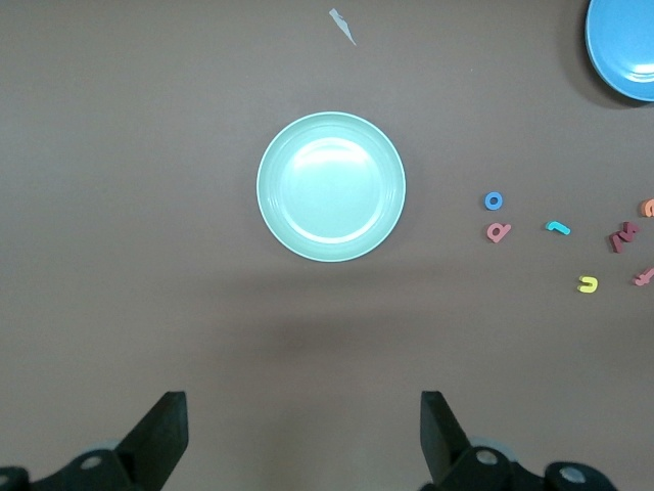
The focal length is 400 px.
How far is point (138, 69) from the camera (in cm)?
52.5
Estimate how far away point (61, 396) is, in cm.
59.3
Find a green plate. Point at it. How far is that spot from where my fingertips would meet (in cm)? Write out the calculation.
Where the fingertips would meet: pixel (305, 399), depth ≈ 16.4 cm
Green plate: pixel (330, 186), depth ≈ 54.6 cm
Forward = object depth - fingertip depth = 54.6 - 16.4 = 38.2 cm
Right of the fingertips ≈ 1.1 cm
Down from the fingertips ≈ -14.9 cm
Distance = √(forward² + right² + down²) = √(38.2² + 1.1² + (-14.9)²) = 41.0 cm
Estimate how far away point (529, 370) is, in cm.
59.7
